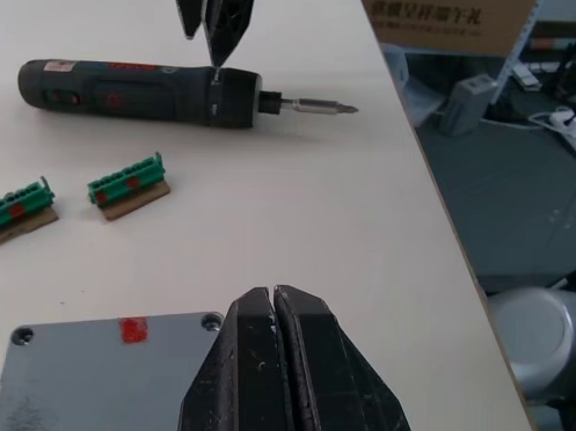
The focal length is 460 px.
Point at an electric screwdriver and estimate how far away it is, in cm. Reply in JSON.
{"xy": [226, 97], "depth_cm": 28.4}
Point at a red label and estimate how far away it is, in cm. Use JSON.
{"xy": [114, 65], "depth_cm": 30.0}
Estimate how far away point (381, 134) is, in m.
0.307
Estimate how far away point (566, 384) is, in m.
0.322
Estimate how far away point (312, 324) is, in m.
0.074
